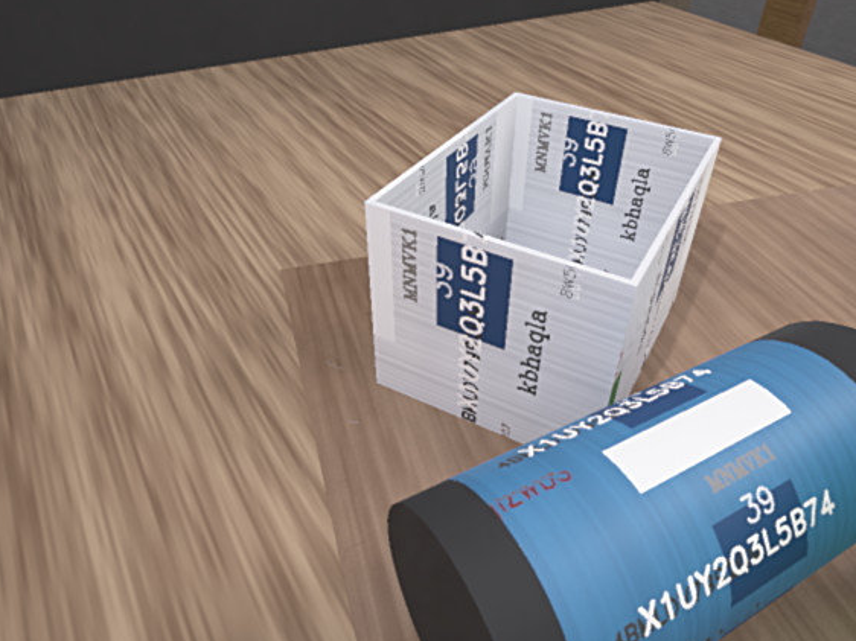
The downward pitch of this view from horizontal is 39 deg.
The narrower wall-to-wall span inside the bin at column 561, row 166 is 92 mm.
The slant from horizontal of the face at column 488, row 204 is 90 deg.
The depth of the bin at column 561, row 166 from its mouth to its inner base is 84 mm.
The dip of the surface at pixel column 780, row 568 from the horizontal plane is 71 deg.
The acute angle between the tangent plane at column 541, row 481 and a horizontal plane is 12 deg.
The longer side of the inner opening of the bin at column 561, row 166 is 120 mm.
